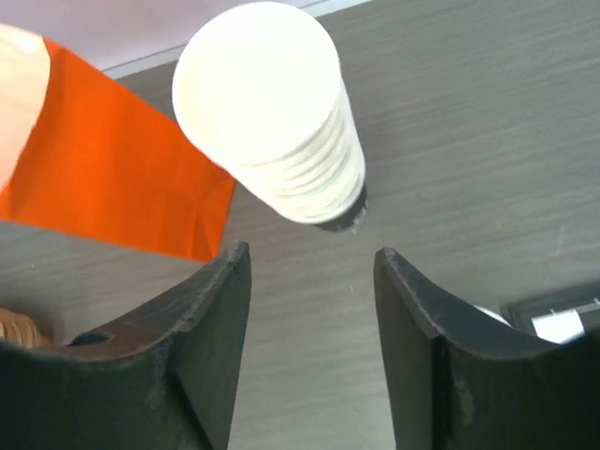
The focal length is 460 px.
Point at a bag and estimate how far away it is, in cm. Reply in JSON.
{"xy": [18, 138], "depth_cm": 25.1}
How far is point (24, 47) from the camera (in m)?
0.264
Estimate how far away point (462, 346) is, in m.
0.069
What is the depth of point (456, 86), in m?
0.479
